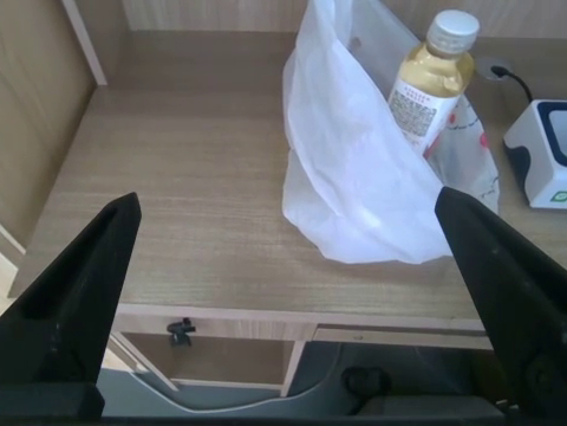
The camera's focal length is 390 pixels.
> Guess how far point (525, 117) is from the lens. Report lengths in cm. Just the number.
46.7
> i need the depth for point (63, 197)
Report lengths in cm. Just the number.
42.1
> Please report the distance between the lens and point (238, 326). Report lengths in cm. Just the number.
44.8
> Which lies at the greater depth: point (119, 365) or point (542, 373)?
point (119, 365)
